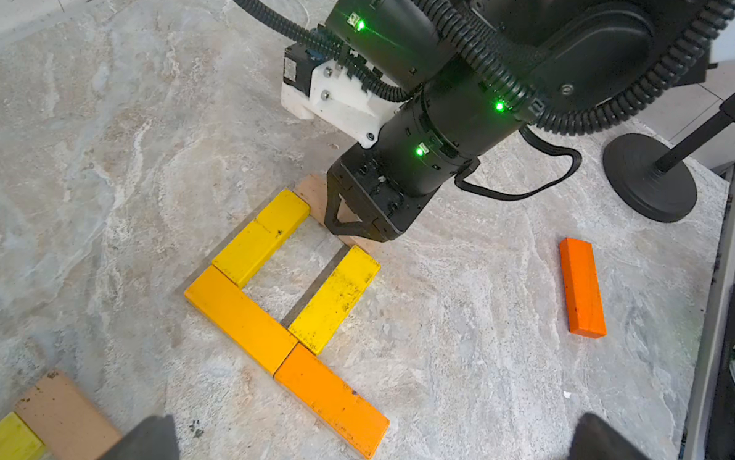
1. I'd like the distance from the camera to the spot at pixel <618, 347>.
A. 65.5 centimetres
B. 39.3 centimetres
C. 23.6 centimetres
B.
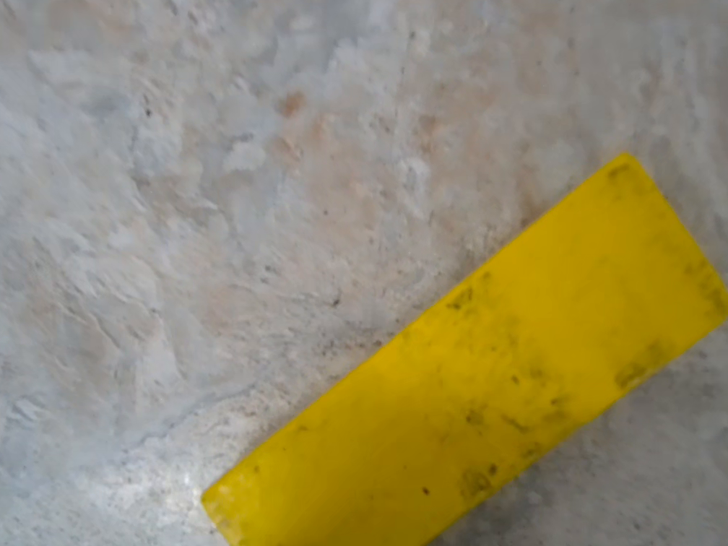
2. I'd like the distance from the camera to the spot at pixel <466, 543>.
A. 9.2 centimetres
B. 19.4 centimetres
A.
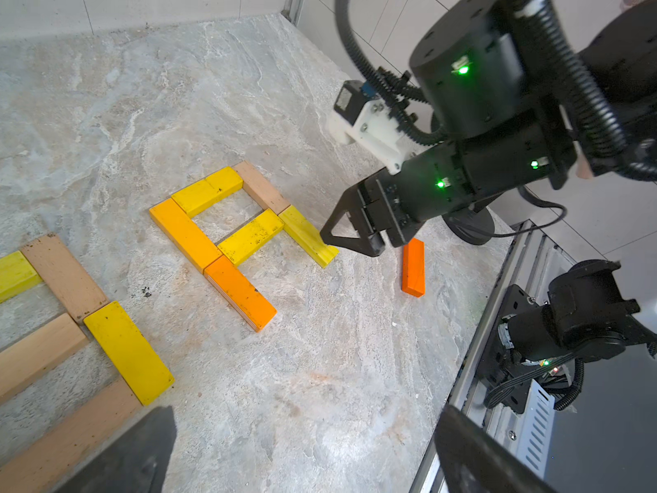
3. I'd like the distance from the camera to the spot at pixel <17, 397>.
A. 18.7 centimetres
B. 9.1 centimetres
A.
